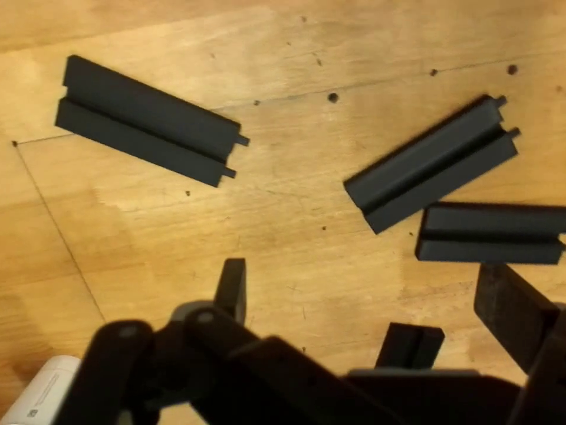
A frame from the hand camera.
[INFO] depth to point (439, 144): 16 in
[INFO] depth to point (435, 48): 15 in
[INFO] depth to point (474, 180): 17 in
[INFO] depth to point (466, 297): 20 in
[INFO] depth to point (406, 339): 20 in
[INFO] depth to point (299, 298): 20 in
